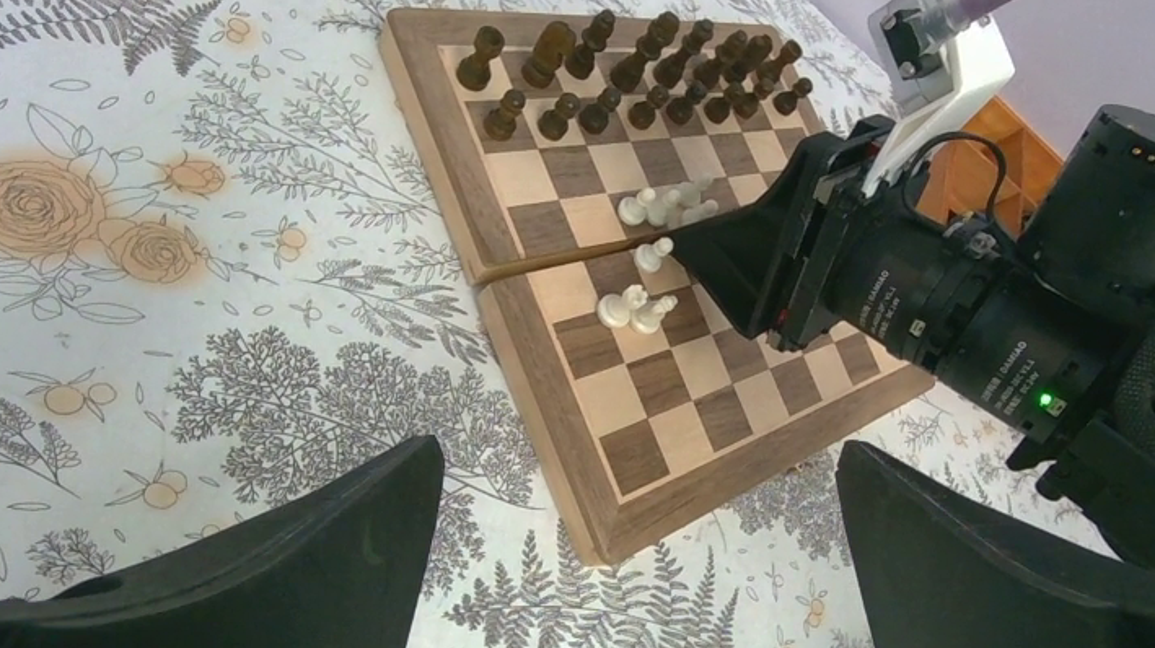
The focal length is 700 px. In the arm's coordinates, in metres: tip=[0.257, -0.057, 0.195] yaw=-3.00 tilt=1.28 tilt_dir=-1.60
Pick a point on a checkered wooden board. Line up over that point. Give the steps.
Checkered wooden board: pixel (526, 189)
Where the gripper would land: (426, 547)
Gap right in the picture ≈ 0.023 m
Gap up in the picture ≈ 0.176 m
Picture right, in the arm's axes = (cos(yaw), sin(yaw)) = (cos(-3.00), sin(-3.00)) = (-0.990, -0.141)
Picture up, in the arm's axes = (-sin(yaw), cos(yaw)) = (0.141, -0.990)
Move = gap right * picture right + gap up * picture up = 0.023 * (-0.990, -0.141) + 0.176 * (0.141, -0.990) = (0.002, -0.177) m
New position = tip + move = (0.257, -0.057) + (0.002, -0.177) = (0.259, -0.234) m
Distance to move = sqrt(0.002^2 + (-0.177)^2) = 0.177 m
Lined up before the move (within 0.02 m)? 0.177 >= 0.02, so no
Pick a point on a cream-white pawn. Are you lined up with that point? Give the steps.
Cream-white pawn: pixel (618, 305)
Where the gripper would land: (426, 547)
Gap right in the picture ≈ 0.074 m
Gap up in the picture ≈ 0.122 m
Picture right, in the arm's axes = (cos(yaw), sin(yaw)) = (cos(-3.00), sin(-3.00)) = (-0.990, -0.141)
Picture up, in the arm's axes = (-sin(yaw), cos(yaw)) = (0.141, -0.990)
Move = gap right * picture right + gap up * picture up = 0.074 * (-0.990, -0.141) + 0.122 * (0.141, -0.990) = (-0.056, -0.131) m
New position = tip + move = (0.257, -0.057) + (-0.056, -0.131) = (0.201, -0.188) m
Distance to move = sqrt((-0.056)^2 + (-0.131)^2) = 0.142 m
Lined up (within 0.02 m)? 0.142 >= 0.02, so no
